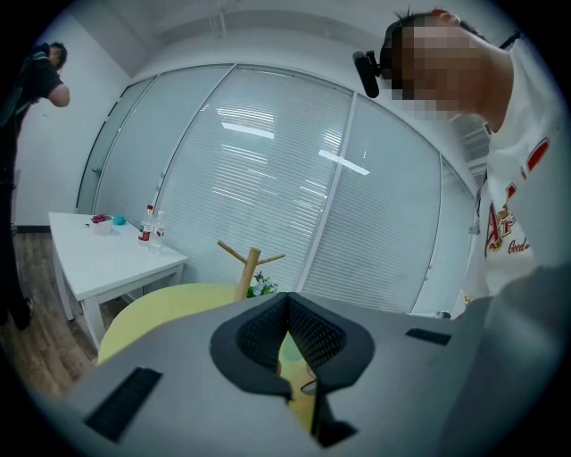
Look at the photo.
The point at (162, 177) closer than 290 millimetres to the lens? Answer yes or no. no
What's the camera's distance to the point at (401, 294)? 801 millimetres
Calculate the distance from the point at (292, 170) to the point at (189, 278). 957 millimetres
